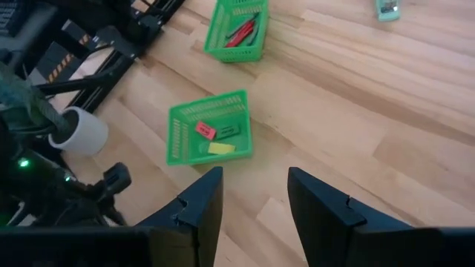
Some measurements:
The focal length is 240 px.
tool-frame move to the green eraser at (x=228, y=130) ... Left: 2.3 cm, then down: 9.6 cm, then forward: 32.9 cm
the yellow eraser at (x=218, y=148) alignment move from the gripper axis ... Left: 4.0 cm, then down: 12.2 cm
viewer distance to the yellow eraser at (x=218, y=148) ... 44.0 cm
